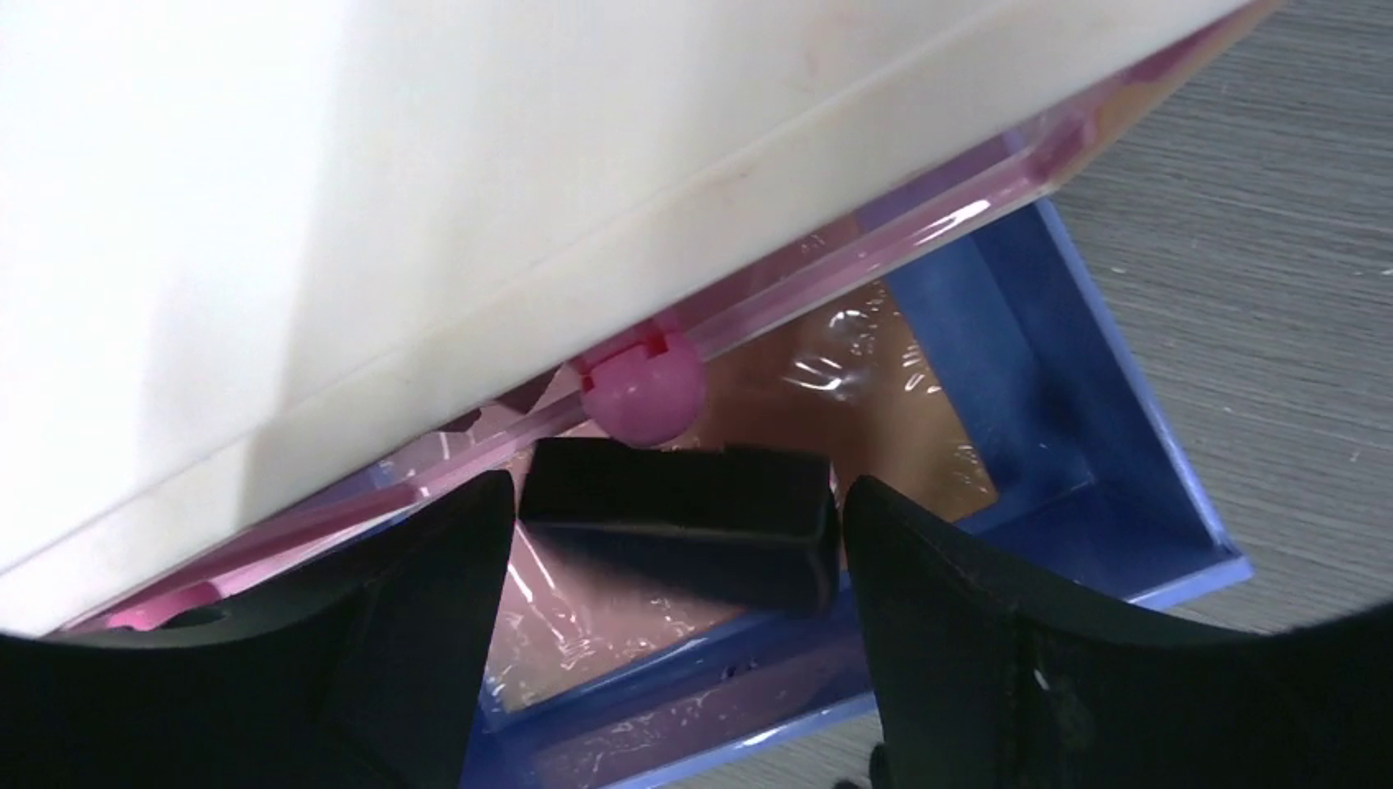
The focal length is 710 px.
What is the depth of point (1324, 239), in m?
0.249
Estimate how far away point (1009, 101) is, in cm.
5.6
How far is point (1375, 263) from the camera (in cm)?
24.6
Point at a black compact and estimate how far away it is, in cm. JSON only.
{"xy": [674, 523], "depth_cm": 13.2}
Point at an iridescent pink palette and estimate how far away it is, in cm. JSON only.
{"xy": [896, 387], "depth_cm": 19.6}
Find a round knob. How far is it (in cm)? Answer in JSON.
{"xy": [641, 388], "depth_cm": 10.3}
